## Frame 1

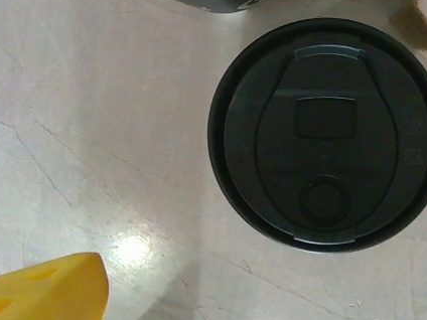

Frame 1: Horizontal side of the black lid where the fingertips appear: left
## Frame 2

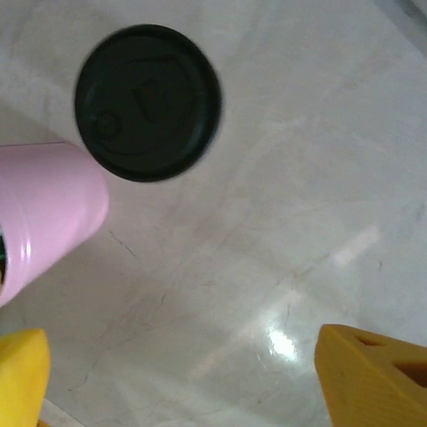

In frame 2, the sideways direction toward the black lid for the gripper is left.
